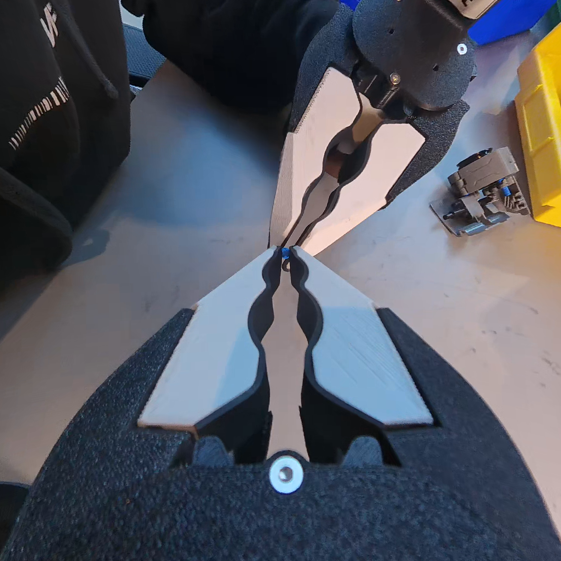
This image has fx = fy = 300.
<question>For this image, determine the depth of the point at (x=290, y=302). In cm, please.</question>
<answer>23</answer>
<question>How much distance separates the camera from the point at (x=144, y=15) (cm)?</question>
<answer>30</answer>
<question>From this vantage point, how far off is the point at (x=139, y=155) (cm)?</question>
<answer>26</answer>
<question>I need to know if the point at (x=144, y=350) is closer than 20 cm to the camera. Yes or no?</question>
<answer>Yes.</answer>
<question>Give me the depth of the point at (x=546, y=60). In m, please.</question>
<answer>0.31</answer>
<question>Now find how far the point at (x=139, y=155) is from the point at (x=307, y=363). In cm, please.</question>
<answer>26</answer>
